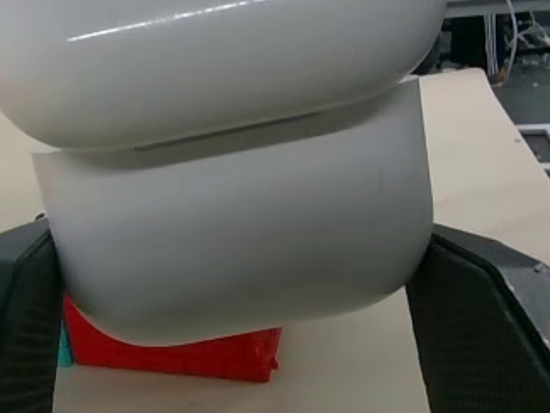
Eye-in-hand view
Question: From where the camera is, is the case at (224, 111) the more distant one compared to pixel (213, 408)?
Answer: No.

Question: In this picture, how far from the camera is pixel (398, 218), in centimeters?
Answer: 8.5 cm or so.

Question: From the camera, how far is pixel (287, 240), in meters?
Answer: That's 0.083 m.

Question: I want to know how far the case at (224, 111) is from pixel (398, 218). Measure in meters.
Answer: ~0.025 m

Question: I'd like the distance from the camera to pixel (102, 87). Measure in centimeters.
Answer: 7.5 cm.

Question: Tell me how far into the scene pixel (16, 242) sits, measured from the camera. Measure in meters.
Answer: Approximately 0.083 m.

